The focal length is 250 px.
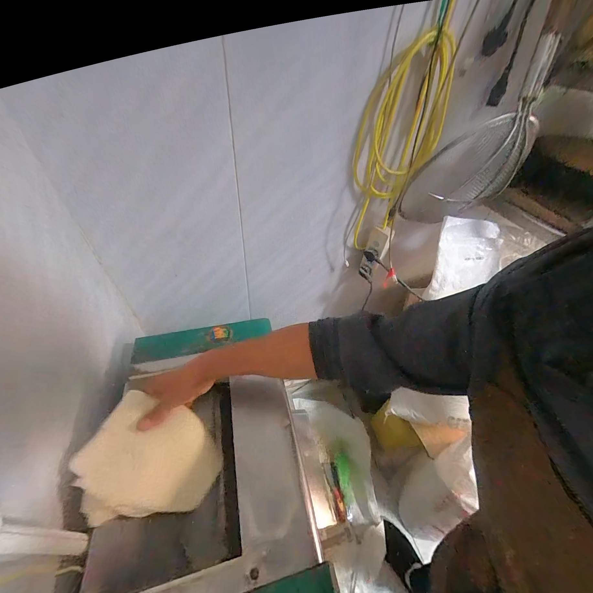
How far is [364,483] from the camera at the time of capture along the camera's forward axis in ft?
3.606

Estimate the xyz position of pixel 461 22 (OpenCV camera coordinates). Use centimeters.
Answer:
(28.3, -47.1, 43.7)

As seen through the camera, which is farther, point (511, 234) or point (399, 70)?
point (511, 234)

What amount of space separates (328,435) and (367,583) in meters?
0.484

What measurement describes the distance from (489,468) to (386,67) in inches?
24.83

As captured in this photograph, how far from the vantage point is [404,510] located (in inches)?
40.64

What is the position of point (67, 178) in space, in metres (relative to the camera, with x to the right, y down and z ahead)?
(-0.390, -0.200, 0.433)

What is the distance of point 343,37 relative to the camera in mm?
387

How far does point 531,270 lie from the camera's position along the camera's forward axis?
0.243m

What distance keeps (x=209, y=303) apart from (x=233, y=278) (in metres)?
0.109

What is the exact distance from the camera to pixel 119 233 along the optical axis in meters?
0.530

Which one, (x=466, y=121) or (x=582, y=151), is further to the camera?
(x=582, y=151)

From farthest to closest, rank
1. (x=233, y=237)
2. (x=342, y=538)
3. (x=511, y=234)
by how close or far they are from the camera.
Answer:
(x=342, y=538) > (x=511, y=234) > (x=233, y=237)

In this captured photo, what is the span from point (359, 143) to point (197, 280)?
0.520 m

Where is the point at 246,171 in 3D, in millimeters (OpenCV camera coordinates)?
(-106, -265, 541)

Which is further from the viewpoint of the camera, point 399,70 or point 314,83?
point 399,70

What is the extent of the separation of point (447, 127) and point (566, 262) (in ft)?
1.668

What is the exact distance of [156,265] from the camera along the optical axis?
0.619 meters

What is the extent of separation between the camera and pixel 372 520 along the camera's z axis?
1.029 m

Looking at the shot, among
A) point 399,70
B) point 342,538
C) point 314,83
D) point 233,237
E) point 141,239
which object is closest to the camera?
point 314,83

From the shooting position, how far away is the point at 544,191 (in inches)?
28.55

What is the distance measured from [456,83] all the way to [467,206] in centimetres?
25.2

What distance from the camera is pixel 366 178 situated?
60.6 cm
